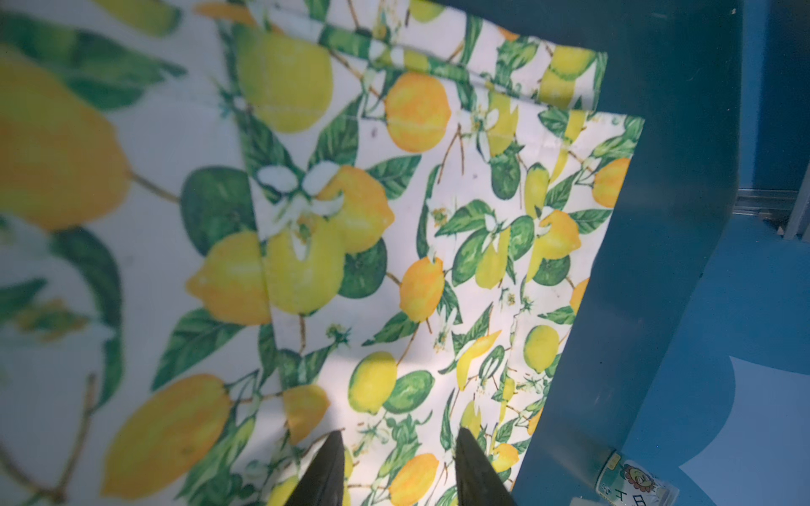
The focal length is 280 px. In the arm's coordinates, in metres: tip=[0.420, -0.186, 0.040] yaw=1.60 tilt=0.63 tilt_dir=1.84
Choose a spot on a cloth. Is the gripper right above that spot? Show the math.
Cloth: pixel (482, 262)
Going straight down, the gripper lands at: (373, 404)
Error right in the picture ≈ 0.049 m
Error up in the picture ≈ 0.045 m
Picture right, in the arm's axes = (cos(yaw), sin(yaw)) = (cos(1.60), sin(1.60)) = (-0.029, 1.000)
Picture up, in the arm's axes = (-sin(yaw), cos(yaw)) = (-1.000, -0.029)
Move = error right × picture right + error up × picture up = 0.049 × (-0.029, 1.000) + 0.045 × (-1.000, -0.029) = (-0.046, 0.048) m
Goal = tip + move = (0.420, -0.186) + (-0.046, 0.048) = (0.374, -0.138) m
Length of the move = √((-0.046)² + 0.048²) = 0.066 m
Lined up (within 0.02 m)? 0.066 ≥ 0.02, so no
